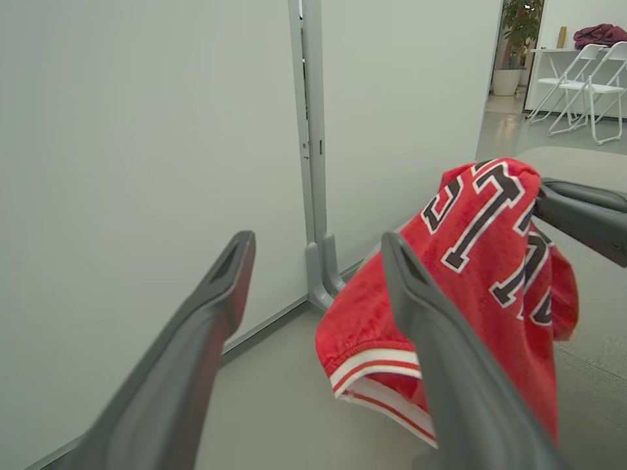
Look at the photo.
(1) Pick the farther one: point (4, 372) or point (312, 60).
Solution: point (312, 60)
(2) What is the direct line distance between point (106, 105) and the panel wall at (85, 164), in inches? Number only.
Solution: 3.7
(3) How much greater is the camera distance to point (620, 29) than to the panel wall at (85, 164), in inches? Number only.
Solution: 86.4
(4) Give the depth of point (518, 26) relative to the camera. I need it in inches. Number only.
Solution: 156.1
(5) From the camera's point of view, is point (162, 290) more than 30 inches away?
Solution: No.
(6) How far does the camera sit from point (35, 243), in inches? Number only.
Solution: 17.8
